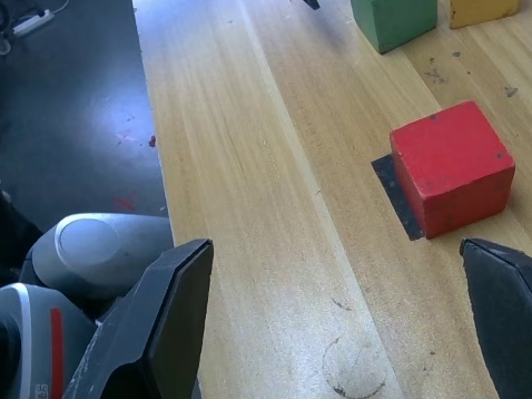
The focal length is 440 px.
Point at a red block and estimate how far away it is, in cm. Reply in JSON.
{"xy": [454, 163], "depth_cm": 19.0}
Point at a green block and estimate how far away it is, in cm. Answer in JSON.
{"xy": [394, 3], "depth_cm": 25.8}
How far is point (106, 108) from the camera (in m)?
1.729
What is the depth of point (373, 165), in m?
0.250
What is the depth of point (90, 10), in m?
2.146
